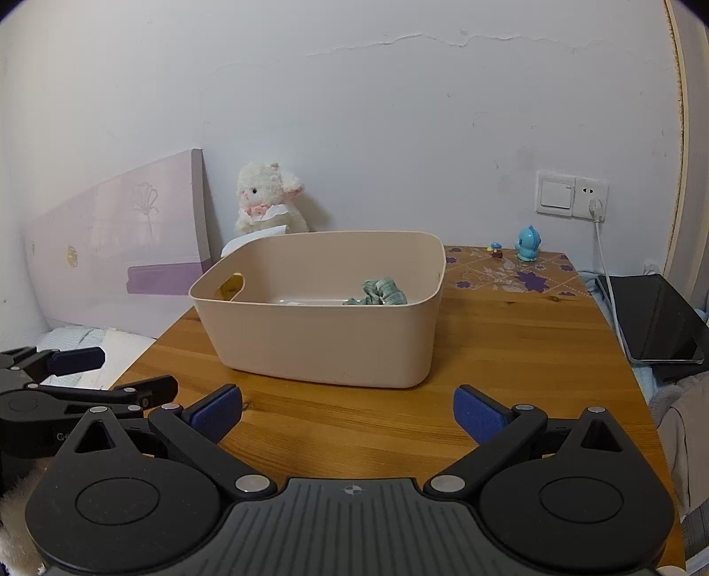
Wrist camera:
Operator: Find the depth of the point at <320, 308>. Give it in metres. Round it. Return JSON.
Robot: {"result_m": 0.30}
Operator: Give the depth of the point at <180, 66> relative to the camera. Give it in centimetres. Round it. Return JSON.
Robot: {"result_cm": 59}
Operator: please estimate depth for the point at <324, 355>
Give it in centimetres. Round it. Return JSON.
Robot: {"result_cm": 34}
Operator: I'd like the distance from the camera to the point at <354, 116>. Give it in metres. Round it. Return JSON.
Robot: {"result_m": 0.60}
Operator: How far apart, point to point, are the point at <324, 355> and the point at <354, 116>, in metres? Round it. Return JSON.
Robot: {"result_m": 0.52}
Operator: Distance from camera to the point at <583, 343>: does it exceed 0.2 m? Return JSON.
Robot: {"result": true}
